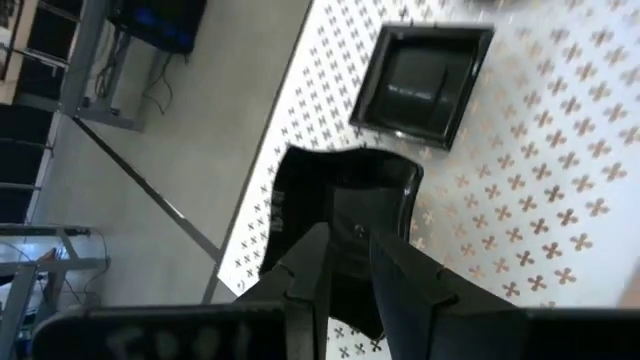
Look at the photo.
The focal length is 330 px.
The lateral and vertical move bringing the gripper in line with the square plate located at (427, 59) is 4.6 centimetres to the right and 5.9 centimetres up.
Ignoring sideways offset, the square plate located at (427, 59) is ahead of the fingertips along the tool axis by 9.1 centimetres.
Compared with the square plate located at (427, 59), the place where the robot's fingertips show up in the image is lower.
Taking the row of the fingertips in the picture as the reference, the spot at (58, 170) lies above it.
